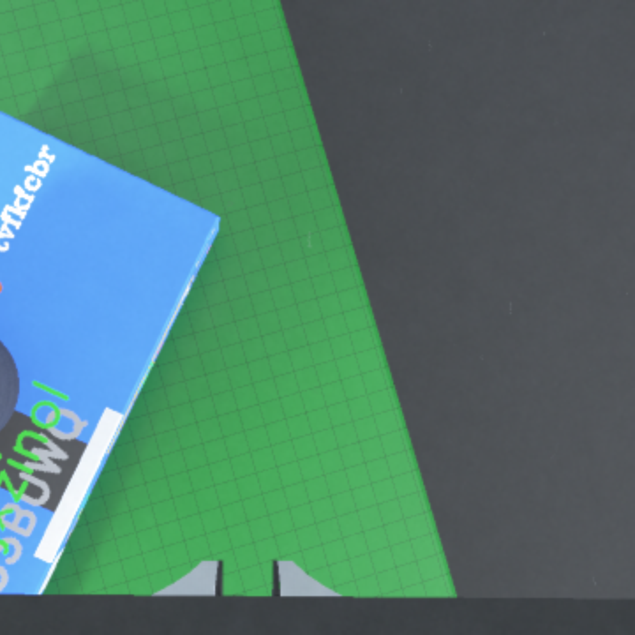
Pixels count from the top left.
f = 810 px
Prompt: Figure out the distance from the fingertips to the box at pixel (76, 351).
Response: 17.3 cm.

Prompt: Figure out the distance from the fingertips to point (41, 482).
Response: 17.1 cm.

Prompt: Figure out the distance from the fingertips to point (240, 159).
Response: 22.5 cm.

